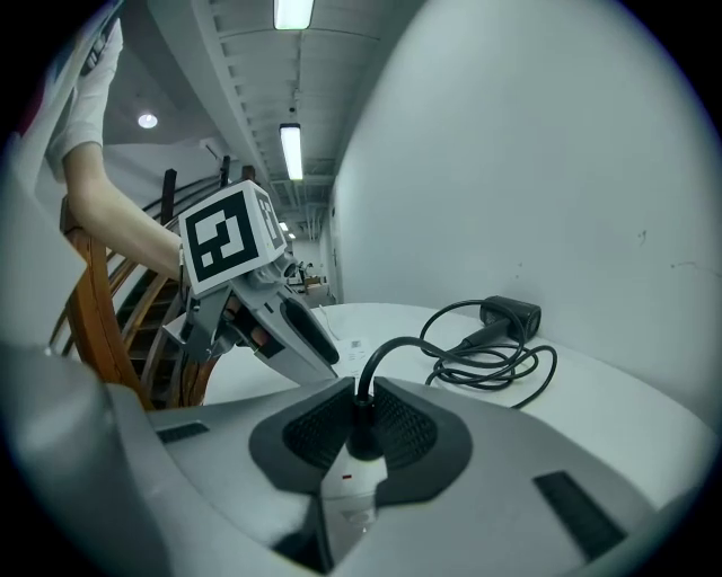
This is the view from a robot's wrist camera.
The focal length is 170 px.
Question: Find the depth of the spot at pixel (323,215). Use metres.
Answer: 4.112 metres

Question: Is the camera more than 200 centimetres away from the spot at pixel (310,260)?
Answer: Yes

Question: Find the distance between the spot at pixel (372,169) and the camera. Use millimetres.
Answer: 1026 millimetres

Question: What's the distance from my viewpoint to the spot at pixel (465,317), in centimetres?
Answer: 39.8 centimetres

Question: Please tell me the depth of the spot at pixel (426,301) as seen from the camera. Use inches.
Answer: 25.1 inches

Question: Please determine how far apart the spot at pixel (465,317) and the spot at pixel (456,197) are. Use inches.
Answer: 13.7 inches

